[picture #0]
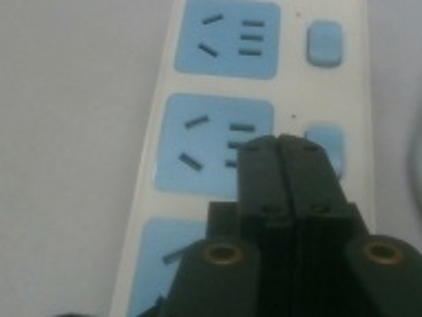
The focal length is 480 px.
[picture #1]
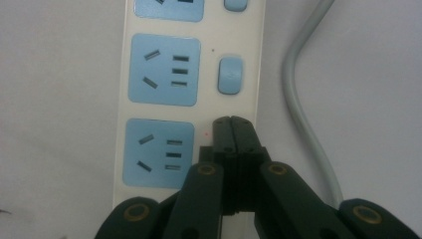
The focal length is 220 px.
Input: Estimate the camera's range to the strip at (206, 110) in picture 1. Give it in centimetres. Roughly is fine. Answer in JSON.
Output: {"answer_cm": 11}
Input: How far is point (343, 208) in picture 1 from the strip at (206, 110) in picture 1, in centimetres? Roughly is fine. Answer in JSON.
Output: {"answer_cm": 7}
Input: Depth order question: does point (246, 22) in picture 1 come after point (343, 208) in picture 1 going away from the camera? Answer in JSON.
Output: {"answer": true}
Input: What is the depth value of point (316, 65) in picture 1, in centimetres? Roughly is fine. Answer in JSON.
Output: {"answer_cm": 14}
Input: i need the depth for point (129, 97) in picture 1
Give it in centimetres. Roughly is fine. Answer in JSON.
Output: {"answer_cm": 11}
